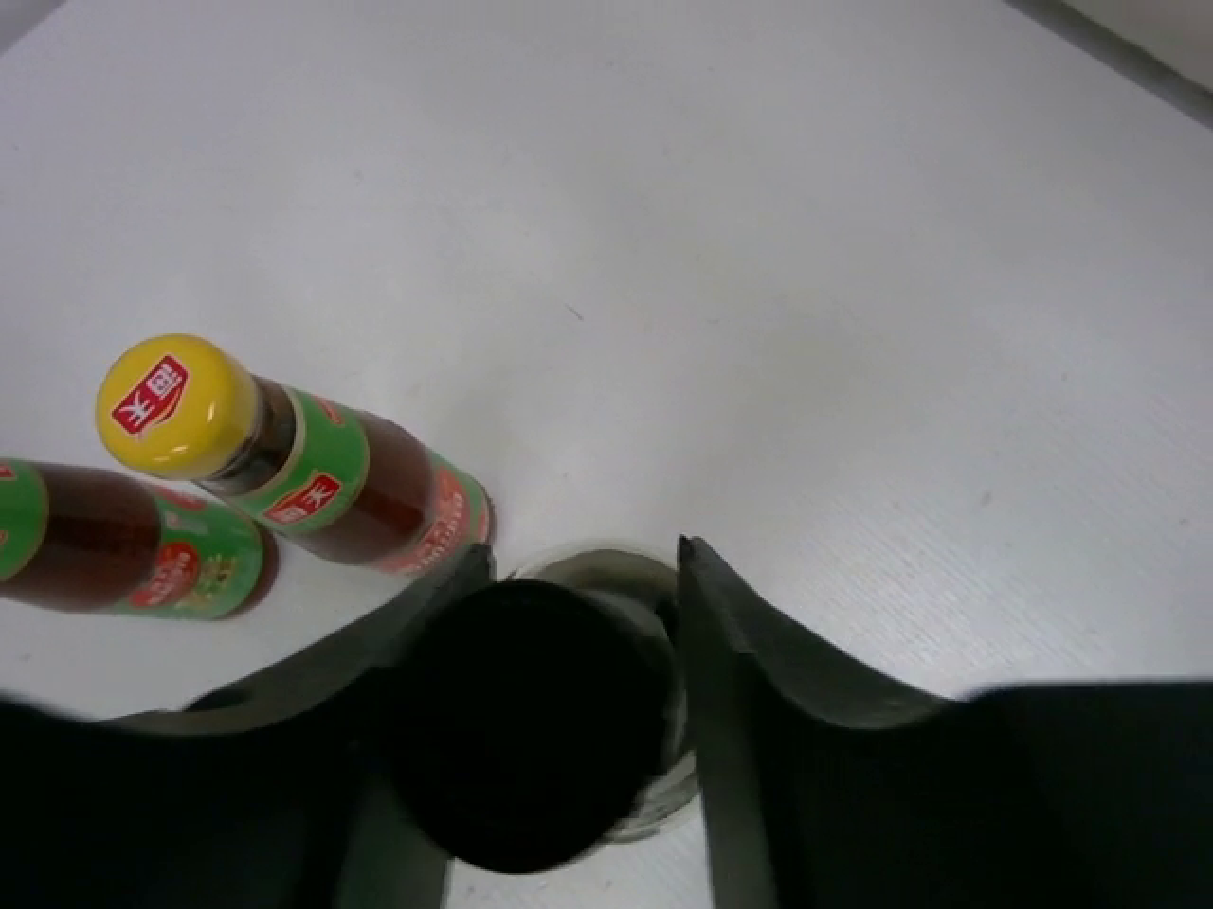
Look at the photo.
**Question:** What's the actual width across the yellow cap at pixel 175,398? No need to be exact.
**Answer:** ~34mm

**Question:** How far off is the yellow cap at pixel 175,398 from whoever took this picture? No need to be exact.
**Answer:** ~164mm

